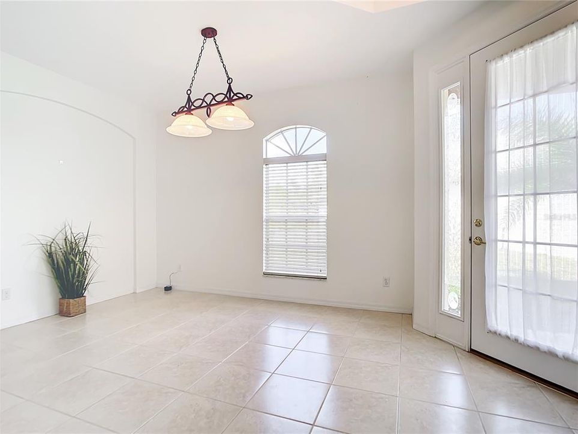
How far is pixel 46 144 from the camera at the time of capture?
11.9 feet

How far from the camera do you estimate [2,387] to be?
82.3 inches

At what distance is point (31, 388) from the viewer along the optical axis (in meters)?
2.09

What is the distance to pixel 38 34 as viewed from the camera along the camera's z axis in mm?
2853

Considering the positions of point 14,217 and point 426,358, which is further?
point 14,217

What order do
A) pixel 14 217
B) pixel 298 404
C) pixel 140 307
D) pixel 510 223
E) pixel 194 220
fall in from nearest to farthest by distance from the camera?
1. pixel 298 404
2. pixel 510 223
3. pixel 14 217
4. pixel 140 307
5. pixel 194 220

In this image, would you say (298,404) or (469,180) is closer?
(298,404)

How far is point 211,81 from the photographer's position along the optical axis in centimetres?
392

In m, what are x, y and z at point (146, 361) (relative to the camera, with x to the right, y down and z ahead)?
(-1.17, 1.18, 2.48)

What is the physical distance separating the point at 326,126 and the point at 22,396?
386 centimetres

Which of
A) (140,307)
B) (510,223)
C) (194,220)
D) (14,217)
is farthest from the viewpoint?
(194,220)

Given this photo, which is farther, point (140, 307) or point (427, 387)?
point (140, 307)

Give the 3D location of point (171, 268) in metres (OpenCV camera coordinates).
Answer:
(-1.94, 0.85, 5.03)

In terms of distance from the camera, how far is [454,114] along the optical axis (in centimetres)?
280

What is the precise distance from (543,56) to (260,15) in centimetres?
214

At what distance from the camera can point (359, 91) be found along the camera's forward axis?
3.87 meters

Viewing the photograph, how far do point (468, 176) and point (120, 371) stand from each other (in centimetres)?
325

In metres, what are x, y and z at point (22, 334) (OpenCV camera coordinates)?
(-2.70, 1.19, 3.07)

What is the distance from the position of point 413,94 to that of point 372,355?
8.86 ft

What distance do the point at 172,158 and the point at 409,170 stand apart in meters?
3.64

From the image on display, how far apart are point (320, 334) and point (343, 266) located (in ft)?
3.66

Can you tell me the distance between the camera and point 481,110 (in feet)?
8.32

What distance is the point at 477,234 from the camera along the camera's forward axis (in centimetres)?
258
